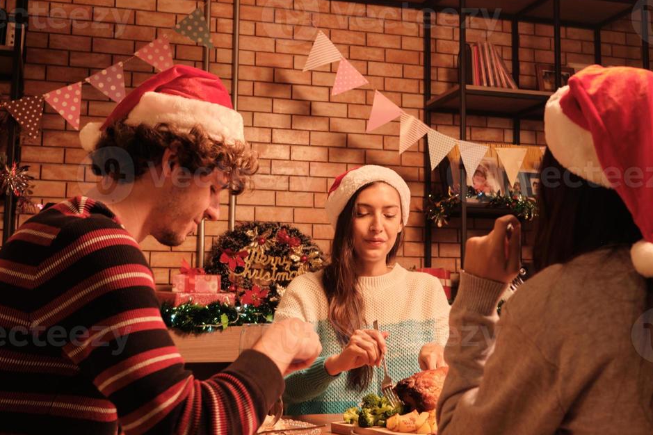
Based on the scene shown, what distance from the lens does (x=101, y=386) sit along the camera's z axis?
3.93 ft

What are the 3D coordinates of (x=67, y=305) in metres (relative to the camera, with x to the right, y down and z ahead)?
(-0.38, 0.13, 1.22)

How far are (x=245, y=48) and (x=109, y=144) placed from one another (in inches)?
113

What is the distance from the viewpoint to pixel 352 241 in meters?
3.01

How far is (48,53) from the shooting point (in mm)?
4108

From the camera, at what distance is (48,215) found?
1.31 m

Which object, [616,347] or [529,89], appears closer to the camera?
[616,347]

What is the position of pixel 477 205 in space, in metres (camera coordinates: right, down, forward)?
(0.80, -0.07, 4.41)

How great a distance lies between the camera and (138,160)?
1559 millimetres

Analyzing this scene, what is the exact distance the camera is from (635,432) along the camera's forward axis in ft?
3.71

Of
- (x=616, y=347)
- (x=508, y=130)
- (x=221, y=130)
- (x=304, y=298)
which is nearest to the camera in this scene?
(x=616, y=347)

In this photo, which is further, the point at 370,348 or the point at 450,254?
the point at 450,254

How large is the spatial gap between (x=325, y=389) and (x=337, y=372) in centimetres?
33

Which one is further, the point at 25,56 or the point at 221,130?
the point at 25,56

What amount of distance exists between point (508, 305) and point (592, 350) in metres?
0.15

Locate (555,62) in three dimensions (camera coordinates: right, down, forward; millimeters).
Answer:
(1215, -825, 4386)

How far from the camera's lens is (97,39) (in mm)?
4188

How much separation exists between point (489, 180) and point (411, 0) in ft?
3.65

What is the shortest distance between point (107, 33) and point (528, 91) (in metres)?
2.20

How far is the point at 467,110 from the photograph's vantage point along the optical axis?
4.71 metres

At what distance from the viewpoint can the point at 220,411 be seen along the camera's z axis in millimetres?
1250

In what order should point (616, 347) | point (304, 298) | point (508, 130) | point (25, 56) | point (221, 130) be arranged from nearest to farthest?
1. point (616, 347)
2. point (221, 130)
3. point (304, 298)
4. point (25, 56)
5. point (508, 130)

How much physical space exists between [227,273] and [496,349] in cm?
282
